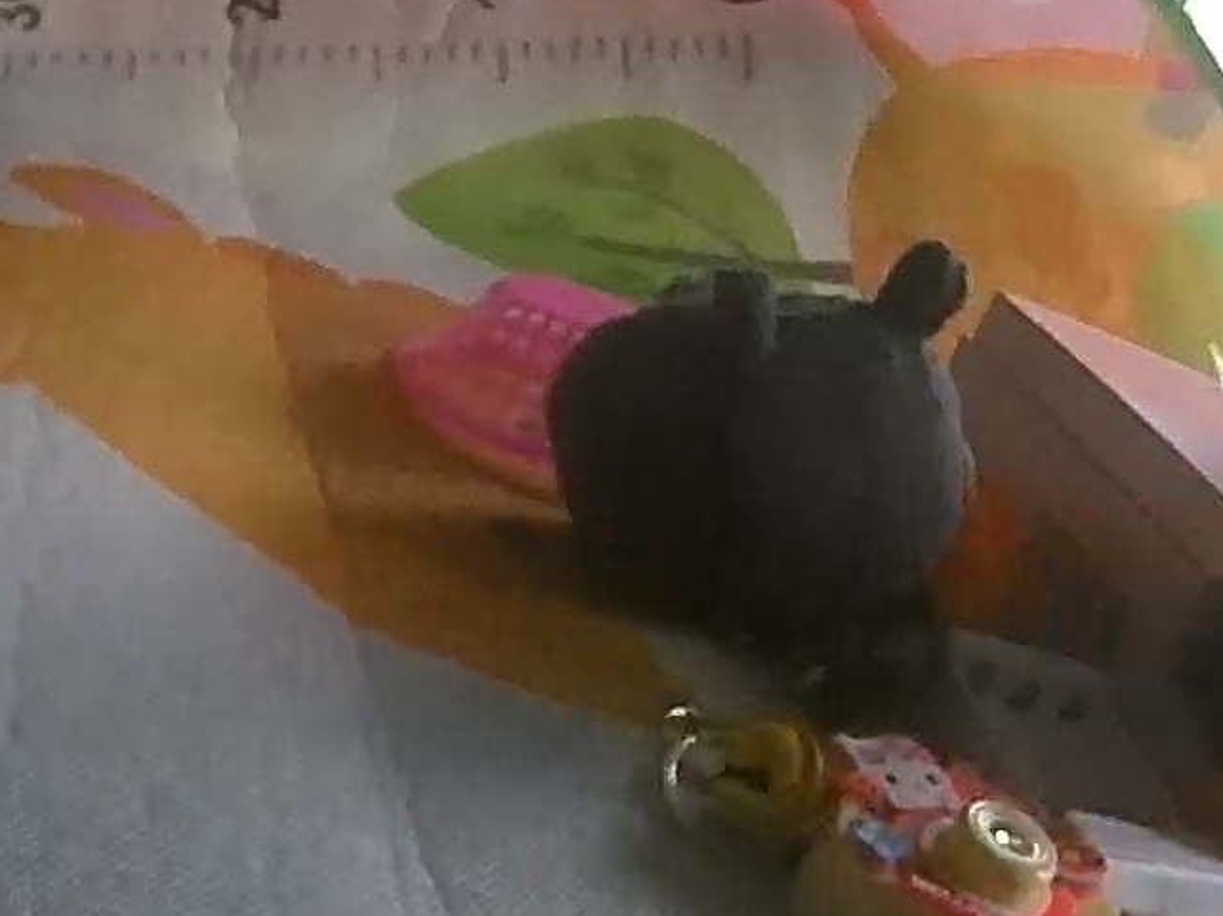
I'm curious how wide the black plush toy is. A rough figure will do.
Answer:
8 centimeters.
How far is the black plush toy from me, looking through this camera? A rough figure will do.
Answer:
26 centimeters.
